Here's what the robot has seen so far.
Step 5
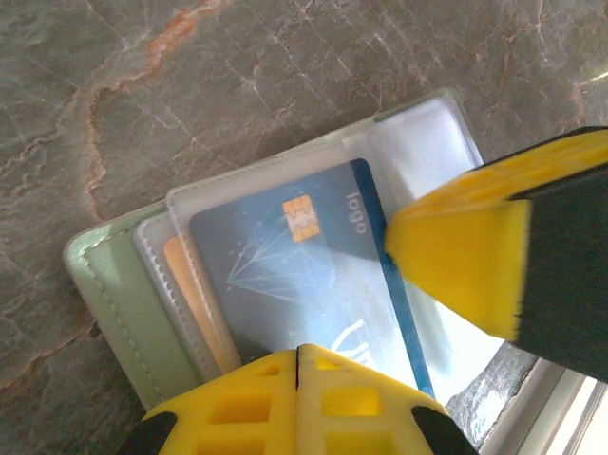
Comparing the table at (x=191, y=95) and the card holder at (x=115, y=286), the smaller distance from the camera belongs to the card holder.
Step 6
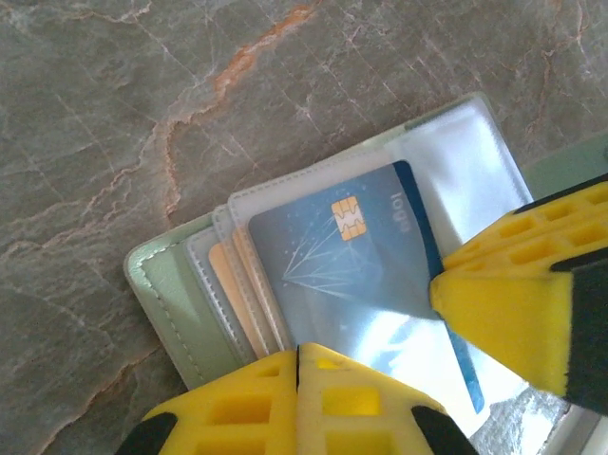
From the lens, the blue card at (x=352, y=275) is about 10 centimetres away.
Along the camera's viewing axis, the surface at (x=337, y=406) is 7 centimetres out.
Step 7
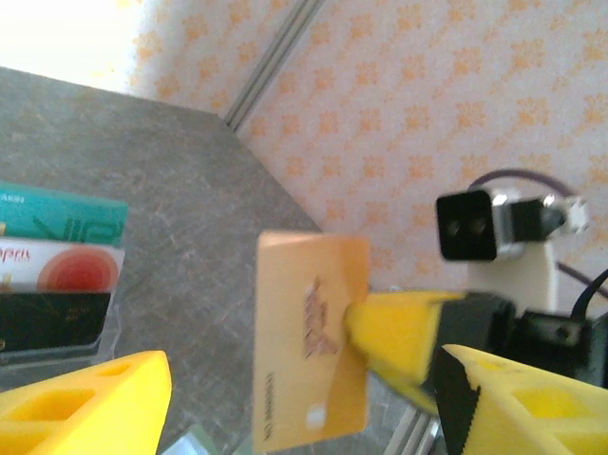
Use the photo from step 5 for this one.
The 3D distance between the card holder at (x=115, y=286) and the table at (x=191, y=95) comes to 6 centimetres.
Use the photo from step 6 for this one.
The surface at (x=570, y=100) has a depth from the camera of 21 centimetres.
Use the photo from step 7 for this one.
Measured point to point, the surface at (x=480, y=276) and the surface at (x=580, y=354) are 6 centimetres apart.
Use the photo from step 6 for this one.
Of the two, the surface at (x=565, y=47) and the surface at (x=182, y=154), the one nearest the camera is the surface at (x=182, y=154).
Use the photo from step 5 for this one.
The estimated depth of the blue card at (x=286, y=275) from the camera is 9 centimetres.
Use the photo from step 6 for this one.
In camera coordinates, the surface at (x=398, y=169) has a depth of 11 centimetres.
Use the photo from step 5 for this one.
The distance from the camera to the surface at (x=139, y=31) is 10 centimetres.
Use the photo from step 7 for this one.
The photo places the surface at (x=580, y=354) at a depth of 16 centimetres.
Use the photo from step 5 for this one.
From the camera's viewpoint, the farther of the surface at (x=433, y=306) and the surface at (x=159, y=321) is the surface at (x=433, y=306).
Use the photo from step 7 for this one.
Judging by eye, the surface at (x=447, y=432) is 9 centimetres from the camera.
